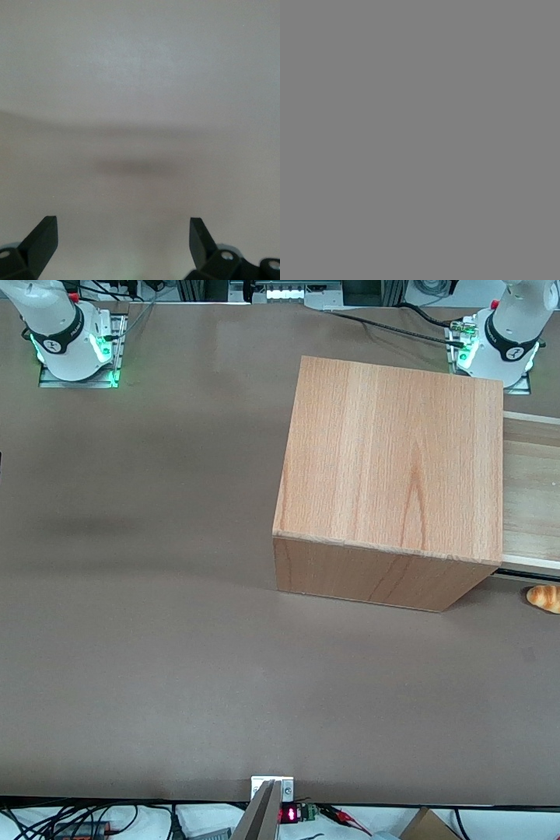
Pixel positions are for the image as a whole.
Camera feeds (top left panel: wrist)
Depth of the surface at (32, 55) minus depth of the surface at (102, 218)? -101 millimeters
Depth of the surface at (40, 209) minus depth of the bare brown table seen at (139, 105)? 107 millimeters
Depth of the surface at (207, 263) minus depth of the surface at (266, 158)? -475 millimeters
